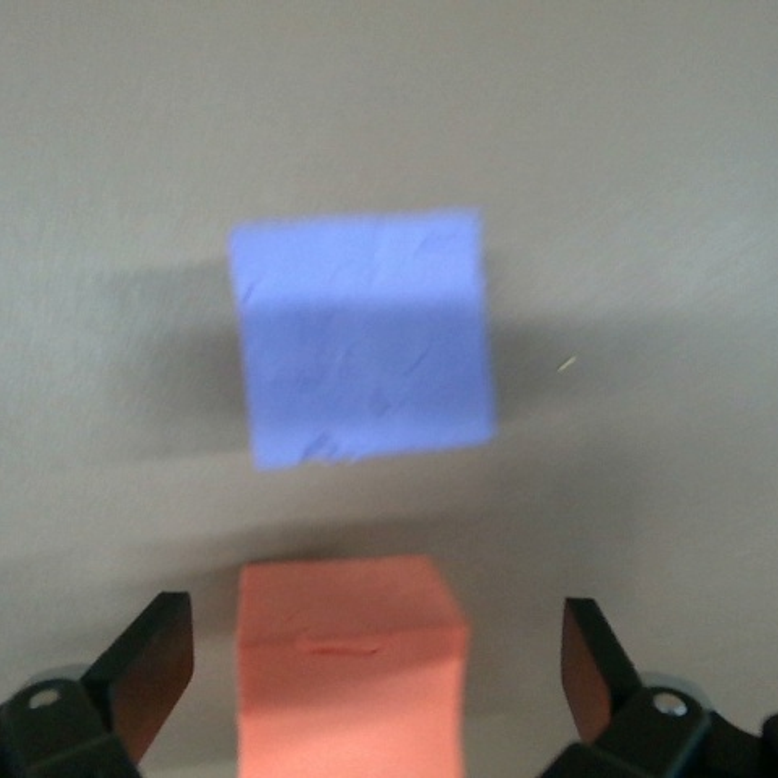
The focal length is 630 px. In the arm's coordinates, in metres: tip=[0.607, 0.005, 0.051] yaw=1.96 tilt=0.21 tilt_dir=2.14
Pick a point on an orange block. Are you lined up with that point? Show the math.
Orange block: at (354, 658)
Going straight down, the gripper lands at: (375, 624)
Gap right in the picture ≈ -0.007 m
Gap up in the picture ≈ -0.006 m
Picture right, in the arm's axes = (cos(yaw), sin(yaw)) = (cos(1.96), sin(1.96)) = (-0.379, 0.925)
Picture up, in the arm's axes = (-sin(yaw), cos(yaw)) = (-0.925, -0.379)
Move = gap right × picture right + gap up × picture up = -0.007 × (-0.379, 0.925) + (-0.006) × (-0.925, -0.379) = (0.008, -0.004) m
Target = tip + move = (0.607, 0.005) + (0.008, -0.004) = (0.615, 0.001) m
Distance to move = √(0.008² + (-0.004)²) = 0.009 m
Lined up (within 0.02 m)? 0.009 < 0.02, so yes
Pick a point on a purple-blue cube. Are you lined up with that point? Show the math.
Purple-blue cube: at (365, 337)
Going straight down, the gripper lands at: (375, 624)
Gap right in the picture ≈ -0.002 m
Gap up in the picture ≈ 0.077 m
Picture right, in the arm's axes = (cos(yaw), sin(yaw)) = (cos(1.96), sin(1.96)) = (-0.379, 0.925)
Picture up, in the arm's axes = (-sin(yaw), cos(yaw)) = (-0.925, -0.379)
Move = gap right × picture right + gap up × picture up = -0.002 × (-0.379, 0.925) + 0.077 × (-0.925, -0.379) = (-0.070, -0.031) m
Target = tip + move = (0.607, 0.005) + (-0.070, -0.031) = (0.537, -0.026) m
Distance to move = √((-0.070)² + (-0.031)²) = 0.077 m
Lined up (within 0.02 m)? 0.077 ≥ 0.02, so no
